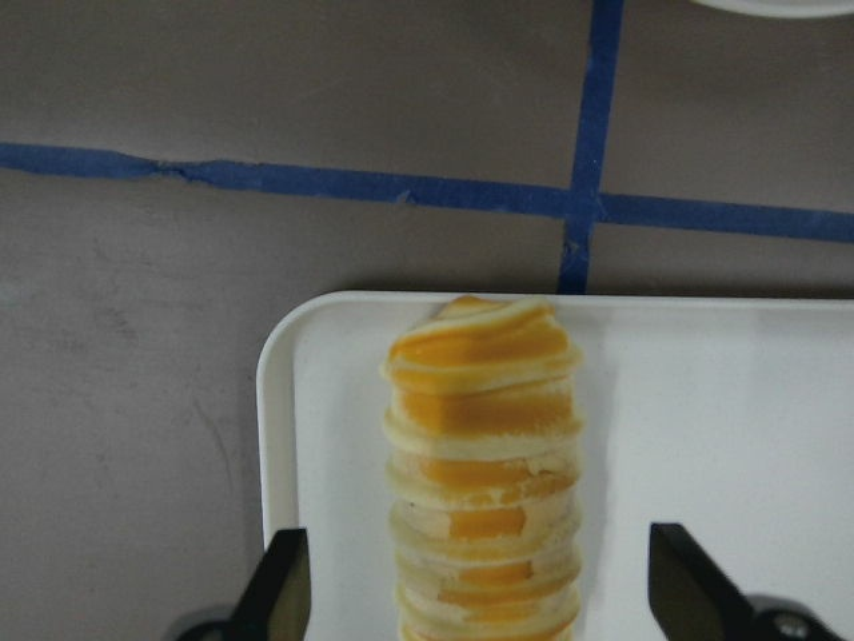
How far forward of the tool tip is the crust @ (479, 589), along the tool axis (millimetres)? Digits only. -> 36
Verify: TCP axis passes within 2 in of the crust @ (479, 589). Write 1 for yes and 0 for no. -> 1
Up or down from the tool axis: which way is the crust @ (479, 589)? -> down
